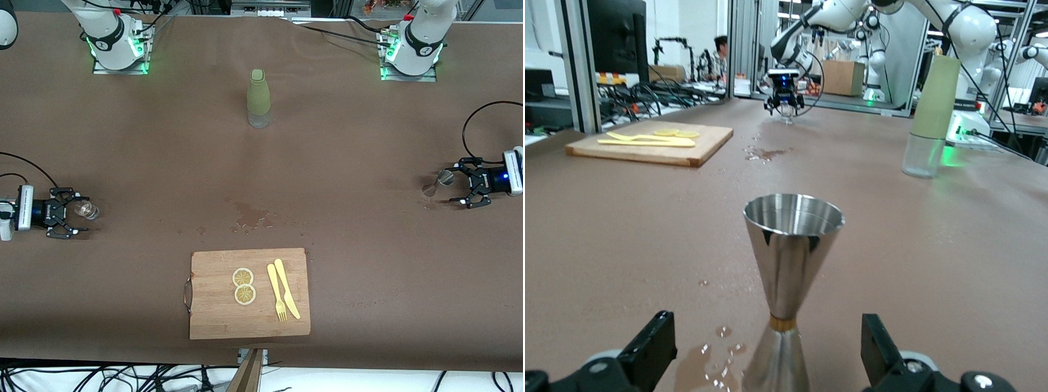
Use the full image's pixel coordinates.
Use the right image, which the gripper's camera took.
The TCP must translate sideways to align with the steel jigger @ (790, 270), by 11 mm right.
